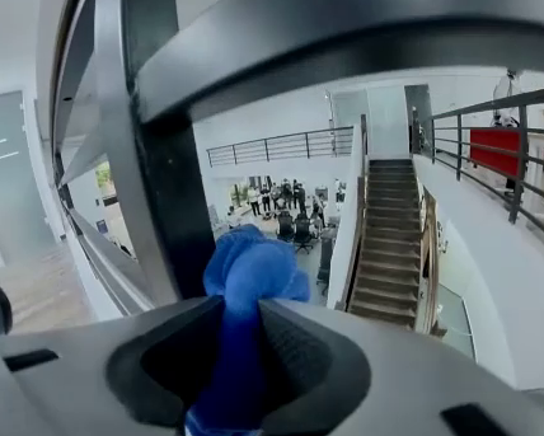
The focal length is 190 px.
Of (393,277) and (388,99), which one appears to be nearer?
(393,277)

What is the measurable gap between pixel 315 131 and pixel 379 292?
4804 millimetres

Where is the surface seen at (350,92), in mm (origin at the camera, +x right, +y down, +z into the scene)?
(3058, -4562, 6234)

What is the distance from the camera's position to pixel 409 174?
4.474m

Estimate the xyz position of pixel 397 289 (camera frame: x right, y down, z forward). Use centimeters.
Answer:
(238.5, 134.4, 334.4)

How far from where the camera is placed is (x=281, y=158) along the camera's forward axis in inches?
263.72

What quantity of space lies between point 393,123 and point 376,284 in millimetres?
5600

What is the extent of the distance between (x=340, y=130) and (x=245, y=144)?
3.561m

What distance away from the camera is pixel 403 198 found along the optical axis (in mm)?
4238

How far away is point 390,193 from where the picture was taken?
4.442 metres

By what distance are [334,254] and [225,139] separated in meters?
7.103

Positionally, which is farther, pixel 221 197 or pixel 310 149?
pixel 221 197

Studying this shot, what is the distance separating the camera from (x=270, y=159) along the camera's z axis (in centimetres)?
695.6

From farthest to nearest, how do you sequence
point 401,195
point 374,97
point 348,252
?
point 374,97, point 401,195, point 348,252

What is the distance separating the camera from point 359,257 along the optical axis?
3.982 meters

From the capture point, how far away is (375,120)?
622.3 cm

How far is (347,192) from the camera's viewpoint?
3.002 meters
